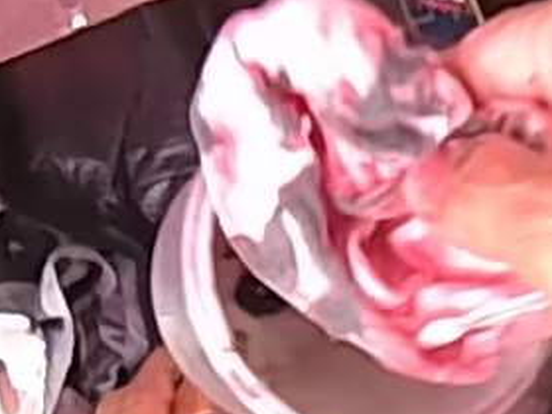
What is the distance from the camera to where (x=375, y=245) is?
0.31 meters

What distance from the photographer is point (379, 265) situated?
0.31 metres

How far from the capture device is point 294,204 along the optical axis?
11.60 inches

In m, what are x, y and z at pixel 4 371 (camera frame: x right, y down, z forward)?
(-0.150, 0.092, 0.728)

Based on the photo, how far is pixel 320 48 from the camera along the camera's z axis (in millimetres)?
265

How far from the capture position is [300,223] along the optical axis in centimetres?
29.5

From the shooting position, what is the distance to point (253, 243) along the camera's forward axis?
0.997 ft

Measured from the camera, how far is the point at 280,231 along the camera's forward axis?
0.30 m

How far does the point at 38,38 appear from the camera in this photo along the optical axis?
0.58 m

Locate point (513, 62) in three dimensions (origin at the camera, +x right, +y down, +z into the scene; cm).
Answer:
(5.1, -3.1, 27.2)

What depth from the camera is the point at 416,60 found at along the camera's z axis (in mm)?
278

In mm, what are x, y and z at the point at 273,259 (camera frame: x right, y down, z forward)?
(0, 12, 302)
